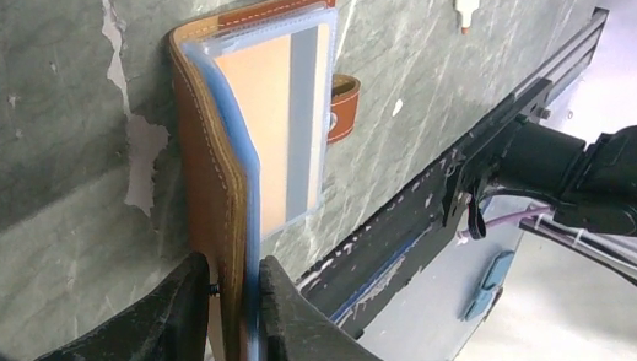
Q1. Which is nearer to the camera, would you say: pixel (600, 4) or pixel (420, 131)? Tell me briefly.
A1. Pixel (420, 131) is in front.

Q2. Checking: how far is pixel (328, 12) from my camera right now? Tell me briefly.
A2. 199 mm.

Q3. Which one is less deep in the scene, pixel (15, 9) or pixel (446, 280)? Tell me briefly.
A3. Pixel (15, 9) is closer to the camera.

Q4. What's the z-distance of pixel (111, 229) from the camera? Tell me briefly.
A4. 169 mm.

